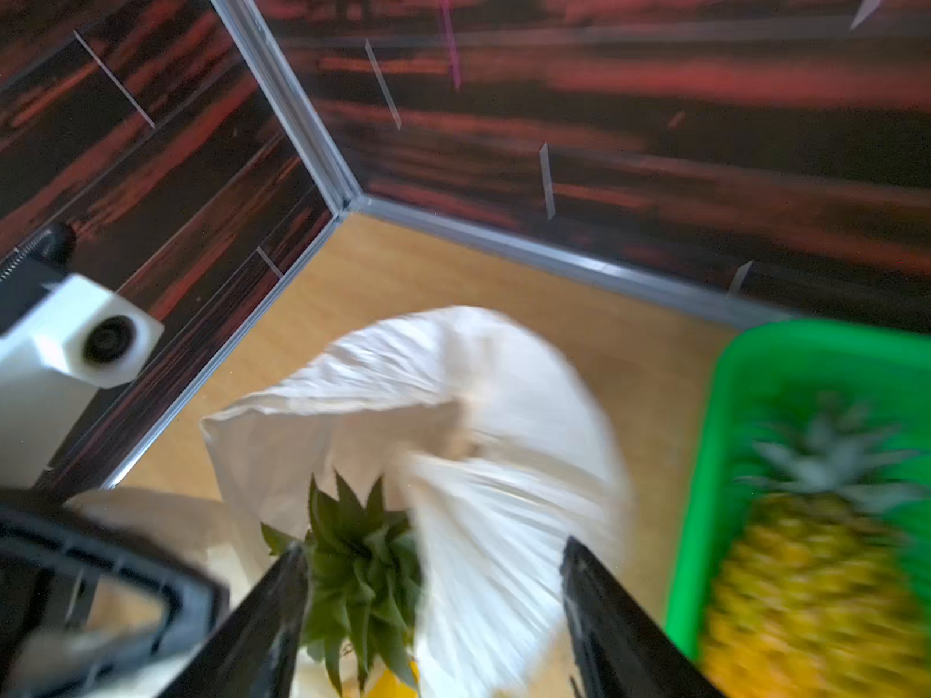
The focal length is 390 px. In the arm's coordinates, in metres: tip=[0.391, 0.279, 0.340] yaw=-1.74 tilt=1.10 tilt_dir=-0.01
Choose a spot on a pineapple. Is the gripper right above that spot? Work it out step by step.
Pineapple: pixel (814, 626)
Spot straight below the gripper: (534, 622)
Gap right in the image ≈ 0.166 m
Gap up in the image ≈ -0.006 m
Image right, in the arm's axes = (cos(yaw), sin(yaw)) = (cos(-1.74), sin(-1.74)) = (-0.168, -0.986)
Image up, in the arm's axes = (-sin(yaw), cos(yaw)) = (0.986, -0.168)
Move = gap right × image right + gap up × image up = 0.166 × (-0.168, -0.986) + (-0.006) × (0.986, -0.168) = (-0.034, -0.163) m
New position = tip + move = (0.391, 0.279) + (-0.034, -0.163) = (0.357, 0.116) m
Length of the move = √((-0.034)² + (-0.163)²) = 0.167 m
Lined up (within 0.02 m)? 0.167 ≥ 0.02, so no
